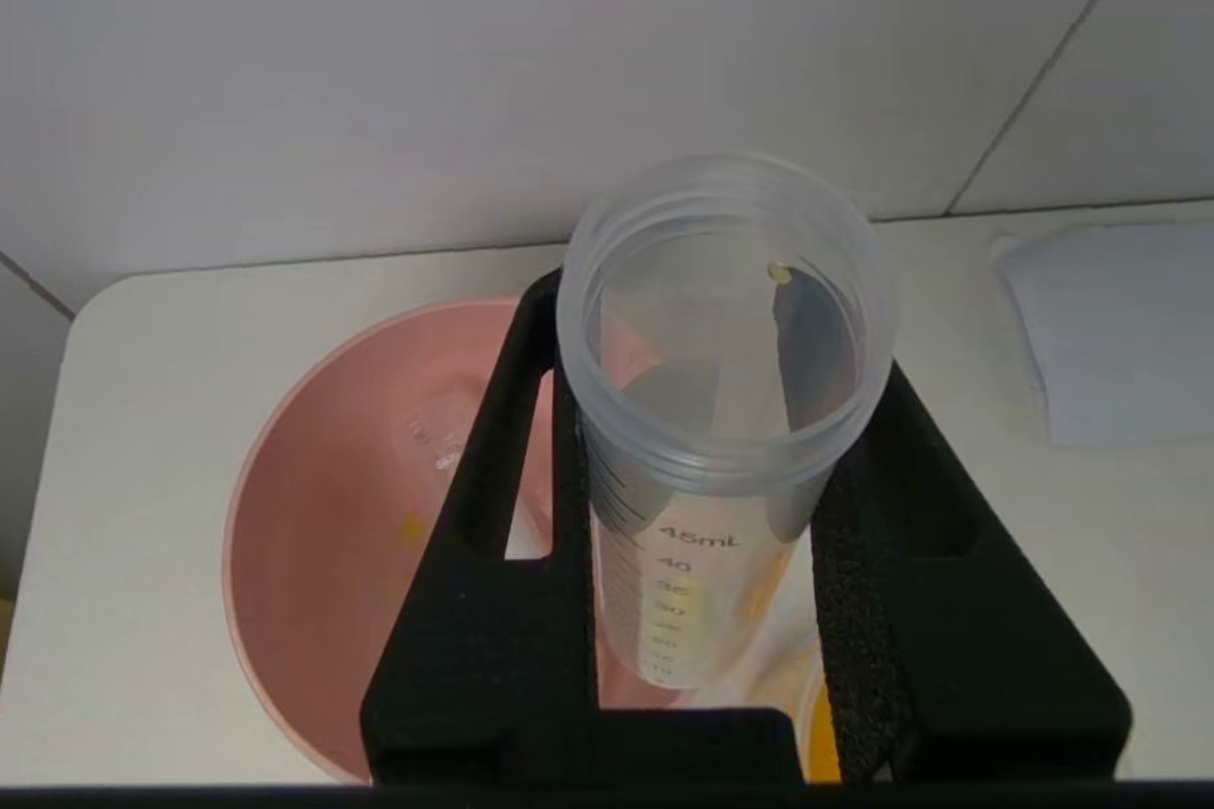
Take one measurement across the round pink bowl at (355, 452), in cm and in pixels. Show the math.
Physical size ≈ 12.2 cm
Opposite edges: (274, 719), (401, 315)
Size in pixels = √((401 - 274)² + (719 - 315)²) = 423 px
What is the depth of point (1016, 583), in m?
0.07
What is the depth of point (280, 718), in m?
0.22
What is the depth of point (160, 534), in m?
0.32
